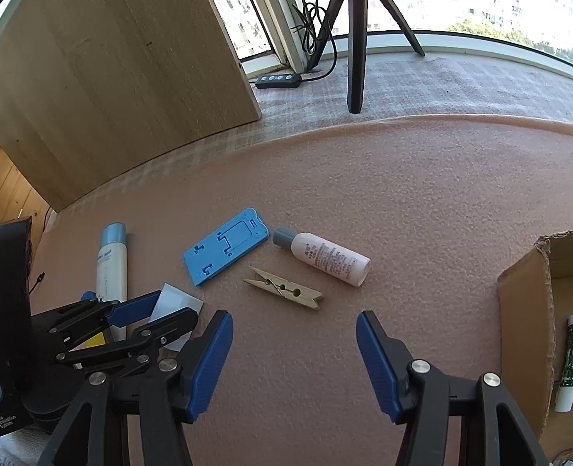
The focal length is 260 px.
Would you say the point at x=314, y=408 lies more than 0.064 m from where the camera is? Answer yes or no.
Yes.

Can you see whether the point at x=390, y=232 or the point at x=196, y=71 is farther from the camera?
The point at x=196, y=71.

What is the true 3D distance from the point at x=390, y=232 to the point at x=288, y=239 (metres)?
0.076 m.

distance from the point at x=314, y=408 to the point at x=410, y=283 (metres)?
0.107 m.

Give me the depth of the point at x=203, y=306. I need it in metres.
0.199 m.

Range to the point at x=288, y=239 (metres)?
0.185 m.

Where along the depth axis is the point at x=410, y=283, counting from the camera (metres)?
0.158 m.

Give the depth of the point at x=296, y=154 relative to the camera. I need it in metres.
0.243 m.

